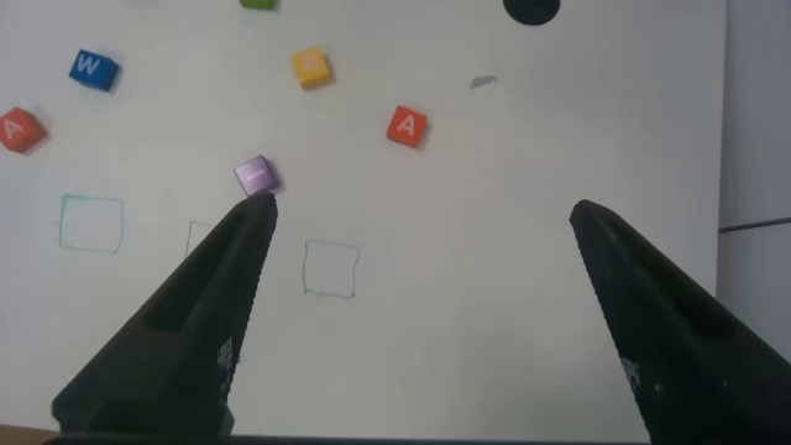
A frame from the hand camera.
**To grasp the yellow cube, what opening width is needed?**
30 millimeters

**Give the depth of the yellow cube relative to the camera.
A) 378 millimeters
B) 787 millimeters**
A) 378 millimeters

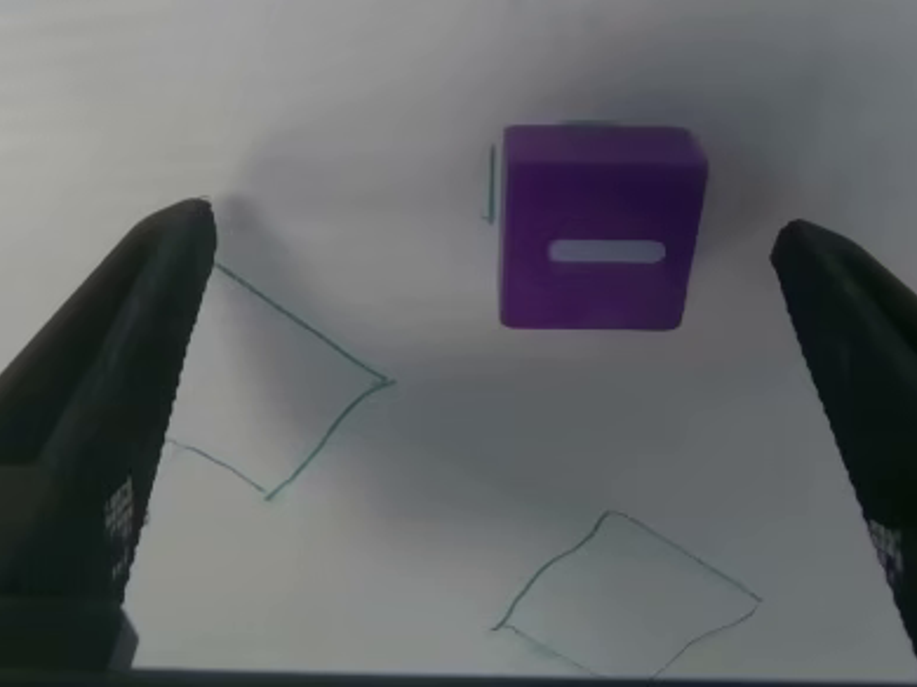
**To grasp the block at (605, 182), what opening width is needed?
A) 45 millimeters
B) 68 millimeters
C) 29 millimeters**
C) 29 millimeters

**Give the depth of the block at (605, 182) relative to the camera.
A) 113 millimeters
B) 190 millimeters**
A) 113 millimeters

